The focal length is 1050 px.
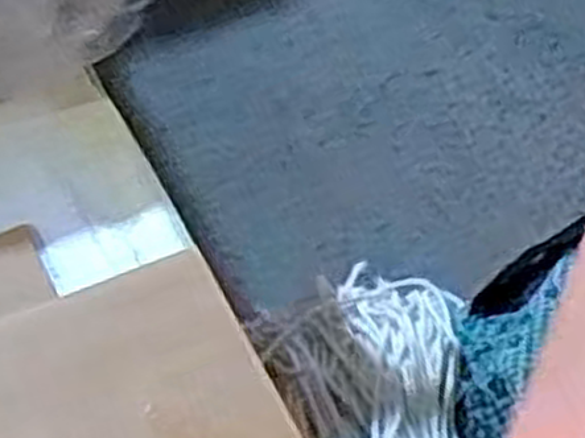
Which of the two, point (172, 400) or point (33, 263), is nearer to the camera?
point (172, 400)

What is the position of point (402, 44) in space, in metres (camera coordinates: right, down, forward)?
(0.140, -0.224, 1.355)

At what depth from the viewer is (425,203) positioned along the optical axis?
1.200 m

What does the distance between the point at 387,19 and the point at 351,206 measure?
0.324m

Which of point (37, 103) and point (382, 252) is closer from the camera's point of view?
point (37, 103)

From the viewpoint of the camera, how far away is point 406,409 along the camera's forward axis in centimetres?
38.8

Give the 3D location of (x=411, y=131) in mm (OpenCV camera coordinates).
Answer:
(140, -104, 1250)

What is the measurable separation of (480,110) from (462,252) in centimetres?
20.2

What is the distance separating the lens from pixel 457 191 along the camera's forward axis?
1.212m

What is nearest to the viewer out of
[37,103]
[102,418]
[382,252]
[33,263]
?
[102,418]

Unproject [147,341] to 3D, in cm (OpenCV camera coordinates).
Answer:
(-4.7, 3.9, 33.6)

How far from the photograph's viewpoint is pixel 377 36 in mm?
1360

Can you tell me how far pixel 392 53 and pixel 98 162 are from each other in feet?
3.240

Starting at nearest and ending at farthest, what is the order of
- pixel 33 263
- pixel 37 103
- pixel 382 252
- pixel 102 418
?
pixel 102 418, pixel 33 263, pixel 37 103, pixel 382 252

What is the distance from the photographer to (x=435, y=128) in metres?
1.258

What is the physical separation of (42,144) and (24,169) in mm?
13

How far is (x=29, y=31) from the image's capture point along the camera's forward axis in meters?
0.379

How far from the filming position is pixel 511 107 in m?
1.294

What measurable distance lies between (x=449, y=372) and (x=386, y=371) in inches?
0.94

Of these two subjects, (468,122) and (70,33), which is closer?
(70,33)

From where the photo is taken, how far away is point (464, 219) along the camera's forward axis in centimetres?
120.1

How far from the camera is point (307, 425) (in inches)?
15.87

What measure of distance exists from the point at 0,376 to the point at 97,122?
0.116 metres
